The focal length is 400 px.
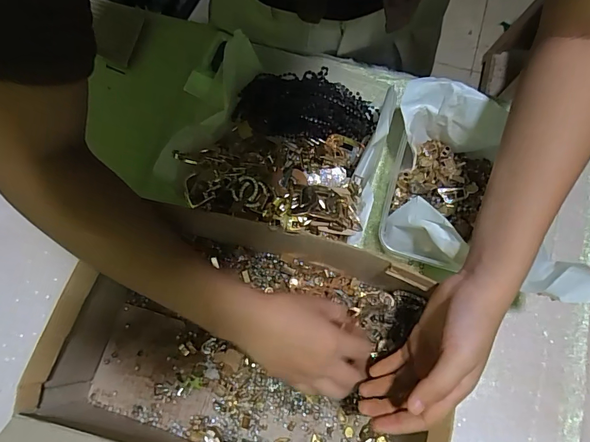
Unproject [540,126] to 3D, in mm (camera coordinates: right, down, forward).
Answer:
(185, -71, 301)

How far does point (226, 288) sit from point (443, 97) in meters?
0.287

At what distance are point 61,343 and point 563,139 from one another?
1.431 ft

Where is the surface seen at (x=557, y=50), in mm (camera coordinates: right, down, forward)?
(191, -124, 290)

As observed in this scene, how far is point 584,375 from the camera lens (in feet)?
1.384

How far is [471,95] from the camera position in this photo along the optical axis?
396 mm

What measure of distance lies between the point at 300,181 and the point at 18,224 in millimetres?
333

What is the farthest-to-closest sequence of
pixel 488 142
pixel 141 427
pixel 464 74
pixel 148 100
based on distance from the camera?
1. pixel 464 74
2. pixel 148 100
3. pixel 488 142
4. pixel 141 427

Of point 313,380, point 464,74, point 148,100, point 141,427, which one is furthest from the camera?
point 464,74

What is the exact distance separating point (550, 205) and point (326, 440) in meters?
0.305

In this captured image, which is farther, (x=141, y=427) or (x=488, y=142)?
(x=488, y=142)

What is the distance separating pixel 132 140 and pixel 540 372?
0.536m

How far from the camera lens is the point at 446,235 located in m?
0.359

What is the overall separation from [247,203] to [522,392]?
34.9 cm

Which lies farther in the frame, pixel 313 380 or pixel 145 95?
pixel 145 95

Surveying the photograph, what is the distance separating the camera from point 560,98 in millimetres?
292

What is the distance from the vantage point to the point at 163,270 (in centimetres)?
29.9

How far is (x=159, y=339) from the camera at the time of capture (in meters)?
0.433

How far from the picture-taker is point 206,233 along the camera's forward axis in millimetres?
378

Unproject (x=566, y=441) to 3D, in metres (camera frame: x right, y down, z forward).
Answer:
(0.276, 0.225, 0.408)

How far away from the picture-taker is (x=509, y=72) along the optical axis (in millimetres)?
1283

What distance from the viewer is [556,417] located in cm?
41.4

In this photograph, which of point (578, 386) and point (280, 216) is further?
point (578, 386)
